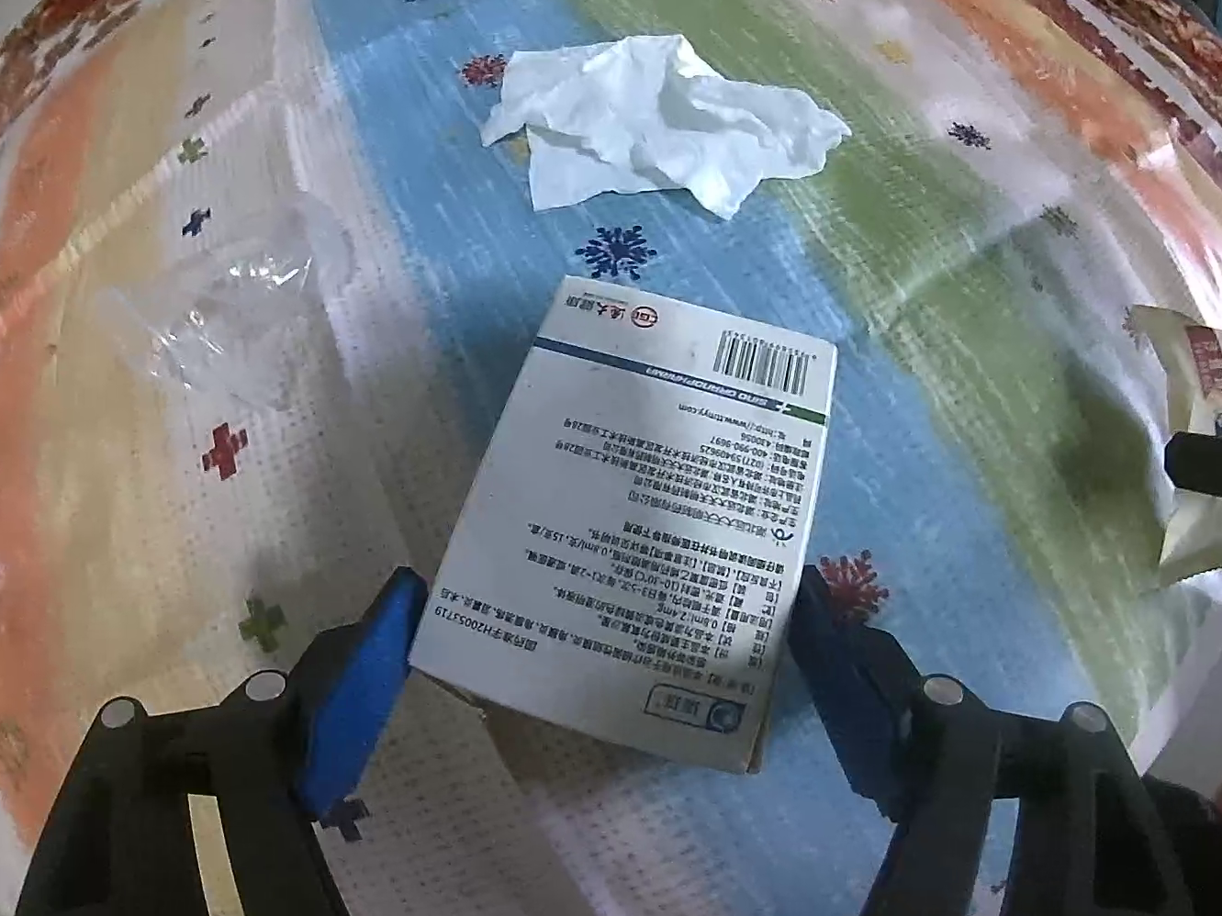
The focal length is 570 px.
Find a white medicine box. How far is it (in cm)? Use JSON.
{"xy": [643, 508], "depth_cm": 11.1}
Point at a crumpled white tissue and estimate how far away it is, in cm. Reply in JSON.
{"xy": [652, 122], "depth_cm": 17.4}
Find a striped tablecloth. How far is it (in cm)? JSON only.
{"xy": [138, 471], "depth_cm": 14.8}
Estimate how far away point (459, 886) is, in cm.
10.4
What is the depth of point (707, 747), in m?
0.09
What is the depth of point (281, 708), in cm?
6.8
